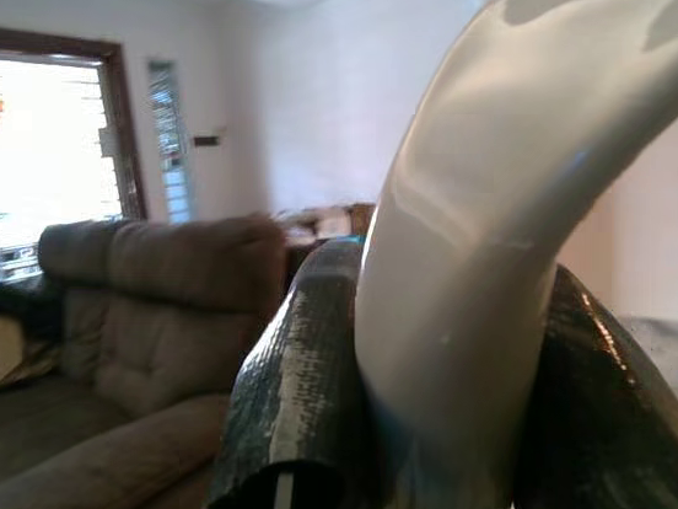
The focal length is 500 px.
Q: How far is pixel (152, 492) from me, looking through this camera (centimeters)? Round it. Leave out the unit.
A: 88
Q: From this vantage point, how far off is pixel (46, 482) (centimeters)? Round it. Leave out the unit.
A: 85
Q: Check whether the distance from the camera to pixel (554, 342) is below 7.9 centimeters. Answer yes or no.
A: Yes
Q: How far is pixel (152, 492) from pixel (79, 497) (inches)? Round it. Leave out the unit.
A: 5
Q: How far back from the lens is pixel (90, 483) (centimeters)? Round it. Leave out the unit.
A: 84
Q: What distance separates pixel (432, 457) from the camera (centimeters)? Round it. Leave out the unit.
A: 6
